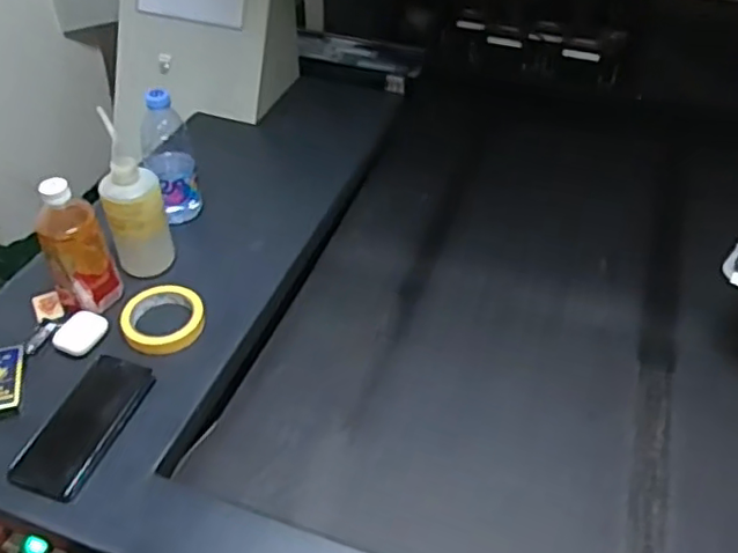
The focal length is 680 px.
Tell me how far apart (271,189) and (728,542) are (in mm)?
782

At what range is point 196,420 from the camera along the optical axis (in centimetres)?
79.0

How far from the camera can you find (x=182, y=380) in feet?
2.66

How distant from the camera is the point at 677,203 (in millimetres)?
1092

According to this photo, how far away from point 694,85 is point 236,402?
1.00m

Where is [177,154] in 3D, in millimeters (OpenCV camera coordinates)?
(-272, -174, 967)

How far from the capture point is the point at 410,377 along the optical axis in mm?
871

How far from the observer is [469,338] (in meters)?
0.92

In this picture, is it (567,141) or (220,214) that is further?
(567,141)

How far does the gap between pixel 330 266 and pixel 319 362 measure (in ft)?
0.58

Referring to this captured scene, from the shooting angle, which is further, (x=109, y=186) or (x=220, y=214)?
(x=220, y=214)

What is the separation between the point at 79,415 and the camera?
0.75 metres

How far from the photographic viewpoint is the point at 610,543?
2.337 feet

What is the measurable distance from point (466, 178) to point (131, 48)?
2.066ft

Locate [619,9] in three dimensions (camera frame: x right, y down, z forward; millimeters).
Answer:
(452, -482, 1214)

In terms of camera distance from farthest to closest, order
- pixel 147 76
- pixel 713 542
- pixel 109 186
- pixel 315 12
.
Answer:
pixel 315 12, pixel 147 76, pixel 109 186, pixel 713 542

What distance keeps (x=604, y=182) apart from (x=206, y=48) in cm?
73.6

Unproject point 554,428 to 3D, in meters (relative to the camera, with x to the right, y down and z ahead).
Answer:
(0.221, 0.181, 0.815)

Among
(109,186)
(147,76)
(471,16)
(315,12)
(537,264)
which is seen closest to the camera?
(109,186)

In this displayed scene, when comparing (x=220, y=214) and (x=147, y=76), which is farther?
(x=147, y=76)

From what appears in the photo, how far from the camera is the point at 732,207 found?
1074mm

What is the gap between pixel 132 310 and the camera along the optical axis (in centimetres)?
85.0

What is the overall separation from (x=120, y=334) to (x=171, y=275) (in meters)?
0.12
